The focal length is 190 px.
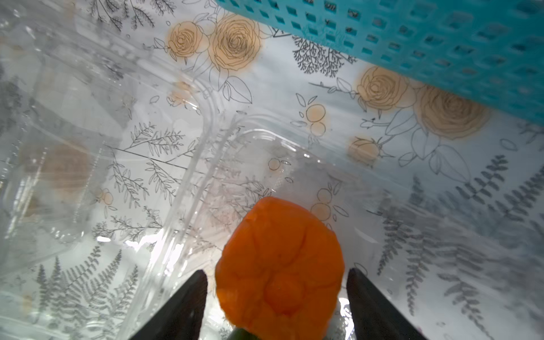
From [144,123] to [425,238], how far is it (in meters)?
0.212

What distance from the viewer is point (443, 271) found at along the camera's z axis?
11.3 centimetres

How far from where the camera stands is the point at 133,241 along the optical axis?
15.2 centimetres

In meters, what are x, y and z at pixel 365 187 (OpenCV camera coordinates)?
(0.058, 0.009, 0.122)

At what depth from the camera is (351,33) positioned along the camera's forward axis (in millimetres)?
98

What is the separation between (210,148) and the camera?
142 millimetres

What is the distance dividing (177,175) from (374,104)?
14.7 centimetres

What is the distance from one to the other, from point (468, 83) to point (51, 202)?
310 millimetres

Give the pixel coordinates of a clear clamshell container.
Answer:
(250, 164)

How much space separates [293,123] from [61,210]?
8.32 inches

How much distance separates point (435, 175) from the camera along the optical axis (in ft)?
0.377

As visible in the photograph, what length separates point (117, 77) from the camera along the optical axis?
6.25 inches

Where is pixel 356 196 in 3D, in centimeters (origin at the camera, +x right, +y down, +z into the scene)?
(5.3, 1.5, 12.3)

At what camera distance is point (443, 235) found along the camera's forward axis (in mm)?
113

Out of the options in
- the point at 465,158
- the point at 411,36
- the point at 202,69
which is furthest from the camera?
the point at 202,69

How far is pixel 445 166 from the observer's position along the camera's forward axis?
0.114 meters

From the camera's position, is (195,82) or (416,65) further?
(195,82)

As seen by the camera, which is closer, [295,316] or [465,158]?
[295,316]
